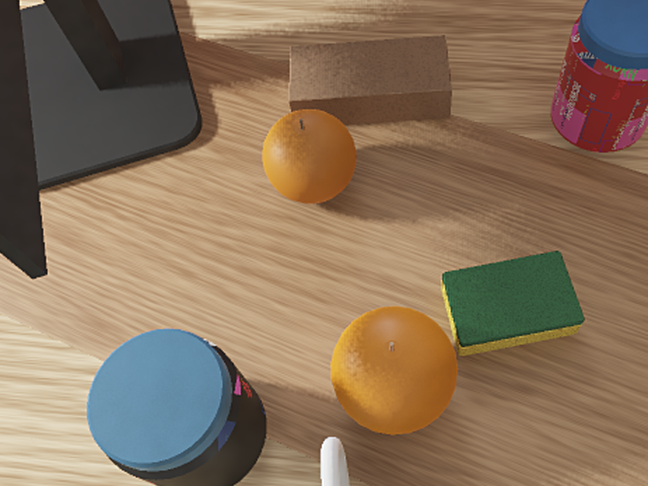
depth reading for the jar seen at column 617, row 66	428 mm.
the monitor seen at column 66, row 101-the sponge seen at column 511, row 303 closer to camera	The sponge.
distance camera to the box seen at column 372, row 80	524 mm.
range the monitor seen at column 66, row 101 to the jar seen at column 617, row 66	456 mm.
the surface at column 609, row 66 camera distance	433 mm.
